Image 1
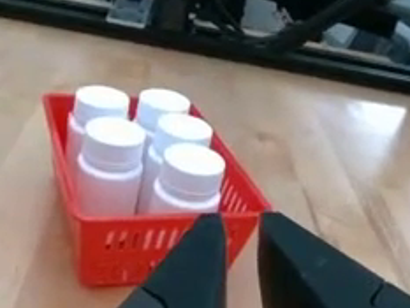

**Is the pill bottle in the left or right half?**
Left

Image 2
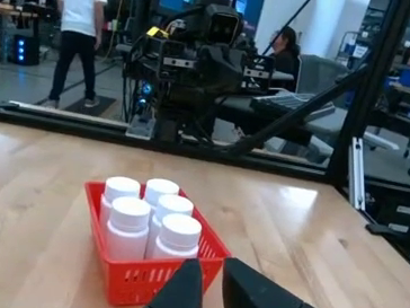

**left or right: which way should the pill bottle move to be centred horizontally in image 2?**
Right

